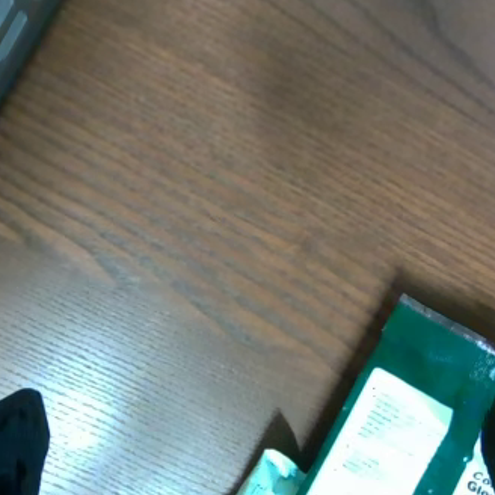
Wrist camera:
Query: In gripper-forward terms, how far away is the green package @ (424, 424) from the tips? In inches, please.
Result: 5.3 inches
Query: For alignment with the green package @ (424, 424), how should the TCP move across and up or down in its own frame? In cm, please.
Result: right: 9.3 centimeters / down: 14.2 centimeters
